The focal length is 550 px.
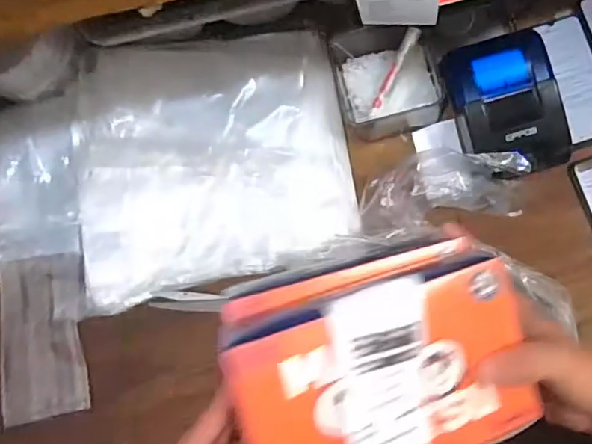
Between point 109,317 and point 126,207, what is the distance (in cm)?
12.8

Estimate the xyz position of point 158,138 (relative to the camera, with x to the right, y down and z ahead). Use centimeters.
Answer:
(-15.1, -9.8, 68.2)

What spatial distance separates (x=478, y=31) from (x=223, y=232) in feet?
1.297

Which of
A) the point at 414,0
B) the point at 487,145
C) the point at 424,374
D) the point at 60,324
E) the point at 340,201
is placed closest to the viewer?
the point at 424,374

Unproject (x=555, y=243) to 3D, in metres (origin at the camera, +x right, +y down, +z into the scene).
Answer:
(0.302, 0.026, 0.600)

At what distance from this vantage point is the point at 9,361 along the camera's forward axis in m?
0.734

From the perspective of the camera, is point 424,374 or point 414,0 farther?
point 414,0

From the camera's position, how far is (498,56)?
0.576 m

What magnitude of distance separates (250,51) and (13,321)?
1.372ft

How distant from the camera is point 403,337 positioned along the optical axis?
32.2 cm

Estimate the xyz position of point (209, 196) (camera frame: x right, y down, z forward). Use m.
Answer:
(-0.092, -0.030, 0.672)

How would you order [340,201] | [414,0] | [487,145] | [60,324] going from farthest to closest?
[60,324]
[340,201]
[487,145]
[414,0]

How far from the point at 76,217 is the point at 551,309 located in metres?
0.550

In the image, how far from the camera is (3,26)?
0.385 m

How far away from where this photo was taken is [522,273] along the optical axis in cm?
56.1

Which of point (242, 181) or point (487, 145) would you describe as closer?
point (487, 145)

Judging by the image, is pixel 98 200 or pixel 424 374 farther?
pixel 98 200

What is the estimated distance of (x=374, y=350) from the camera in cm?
31.3

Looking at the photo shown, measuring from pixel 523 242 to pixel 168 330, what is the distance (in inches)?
17.43

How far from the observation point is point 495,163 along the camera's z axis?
56.9 centimetres

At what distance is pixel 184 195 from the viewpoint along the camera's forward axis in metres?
0.680

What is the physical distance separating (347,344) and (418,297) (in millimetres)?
51

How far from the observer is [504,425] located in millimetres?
342
